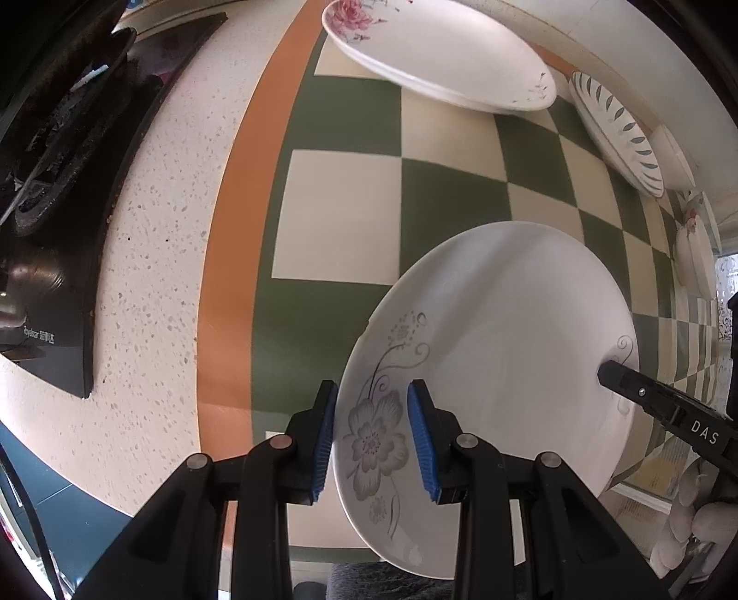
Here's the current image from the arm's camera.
**Question:** How far apart, point to point, are the surface at (381, 494) and the white plate at (507, 323)?
**Answer:** 4.8 inches

**Question:** Would you say the speckled counter at (152, 230) or the surface at (486, 455) is farther from the camera?
**Answer:** The speckled counter at (152, 230)

**Question:** Please tell me the depth of the white plate at (507, 323) as seen from the camera.
**Answer:** 6.2 inches

**Question:** Need depth of the surface at (520, 117) from the camera.
**Answer:** 7.1 inches

**Question:** Please tell me the depth of the surface at (231, 327) as seen from the camera.
**Answer:** 5.5 inches

**Question:** Could you estimate how far the surface at (381, 494) is from the camera?
**Answer:** 4.9 inches

**Question:** What's the distance from my viewpoint to the surface at (452, 291)?
**Answer:** 5.6 inches

**Question:** Camera distance of the surface at (234, 147)?
**Answer:** 5.8 inches

